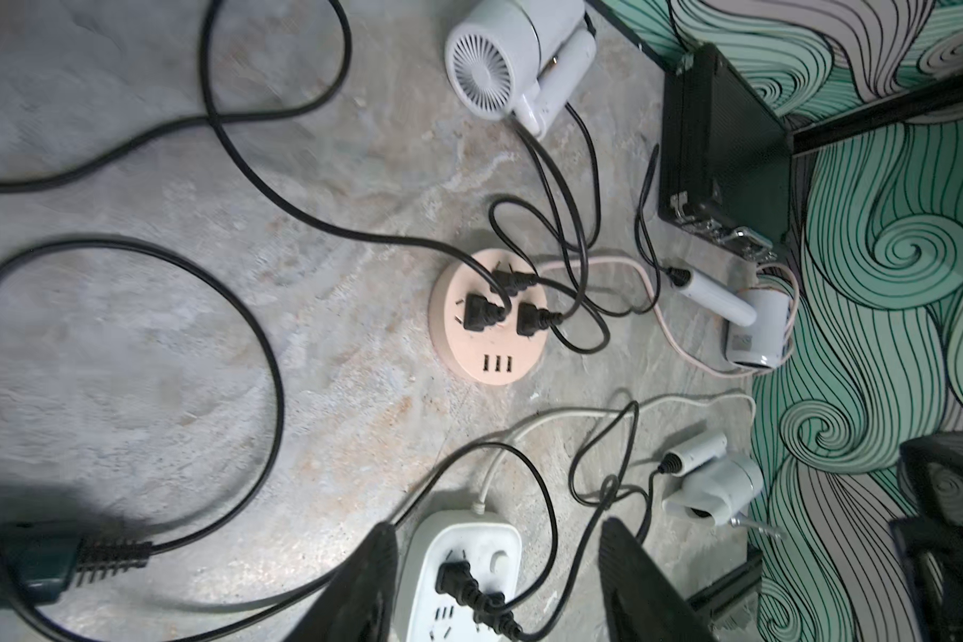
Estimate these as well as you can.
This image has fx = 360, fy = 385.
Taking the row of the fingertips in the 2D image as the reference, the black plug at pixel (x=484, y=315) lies above it.
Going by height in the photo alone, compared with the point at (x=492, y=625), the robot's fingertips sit higher.
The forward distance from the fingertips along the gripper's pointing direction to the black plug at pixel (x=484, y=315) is 18 centimetres.
